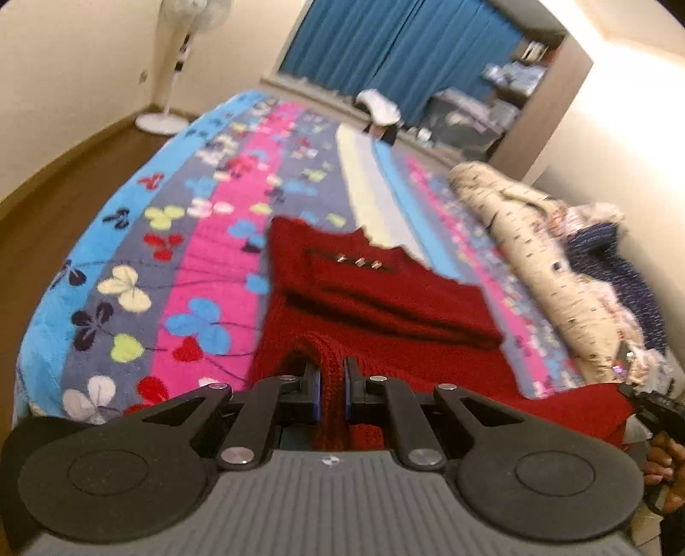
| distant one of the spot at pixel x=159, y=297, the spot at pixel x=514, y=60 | The spot at pixel x=514, y=60. |
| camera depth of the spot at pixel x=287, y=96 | 192.4 centimetres. |
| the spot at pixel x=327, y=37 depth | 211.2 centimetres. |
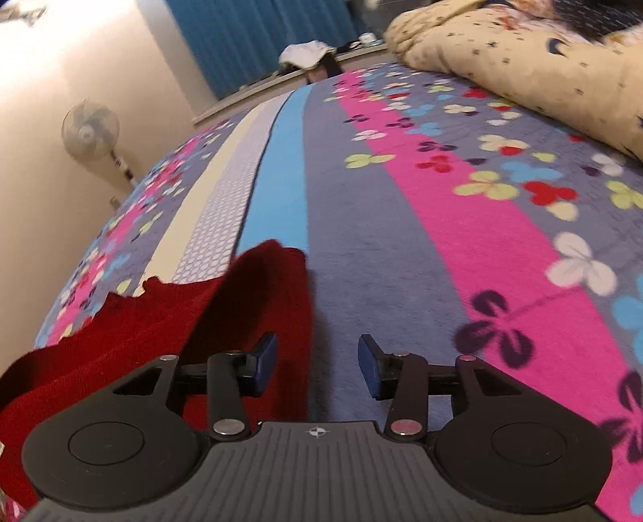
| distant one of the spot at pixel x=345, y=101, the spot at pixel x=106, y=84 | The spot at pixel x=106, y=84. |
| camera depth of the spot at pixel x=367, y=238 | 30.1 centimetres. |
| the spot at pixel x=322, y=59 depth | 156.4 centimetres. |
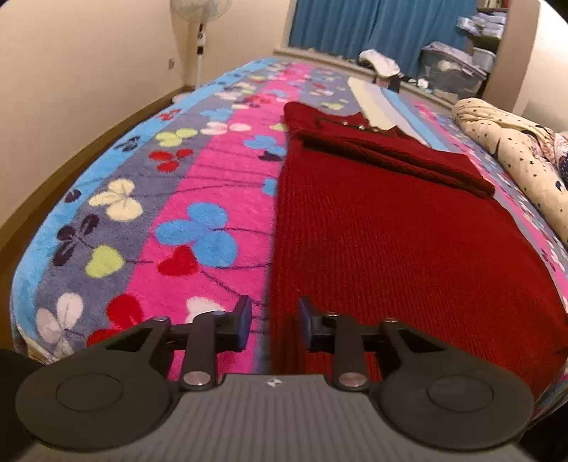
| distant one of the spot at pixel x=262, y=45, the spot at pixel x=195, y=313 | The spot at pixel x=262, y=45. |
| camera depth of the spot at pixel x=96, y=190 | 24.6 centimetres. |
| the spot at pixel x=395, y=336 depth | 8.0 centimetres. |
